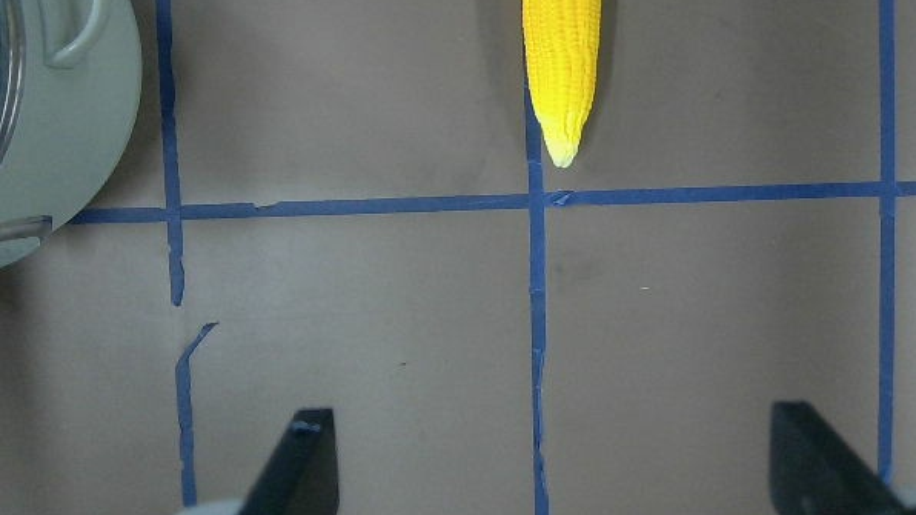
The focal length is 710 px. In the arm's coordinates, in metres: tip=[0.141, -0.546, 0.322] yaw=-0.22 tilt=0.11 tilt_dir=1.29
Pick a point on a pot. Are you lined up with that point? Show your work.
Pot: at (69, 40)
Where the gripper would land: (514, 254)
Gap right in the picture ≈ -0.229 m
Gap up in the picture ≈ 0.128 m
Picture right, in the arm's axes = (cos(yaw), sin(yaw)) = (cos(-0.22), sin(-0.22)) = (0.976, -0.218)
Picture up, in the arm's axes = (-sin(yaw), cos(yaw)) = (0.218, 0.976)
Move = gap right × picture right + gap up × picture up = -0.229 × (0.976, -0.218) + 0.128 × (0.218, 0.976) = (-0.196, 0.175) m
Target = tip + move = (0.141, -0.546) + (-0.196, 0.175) = (-0.055, -0.371) m
Distance to move = √((-0.196)² + 0.175²) = 0.263 m
Lined up (within 0.02 m)? 0.263 ≥ 0.02, so no
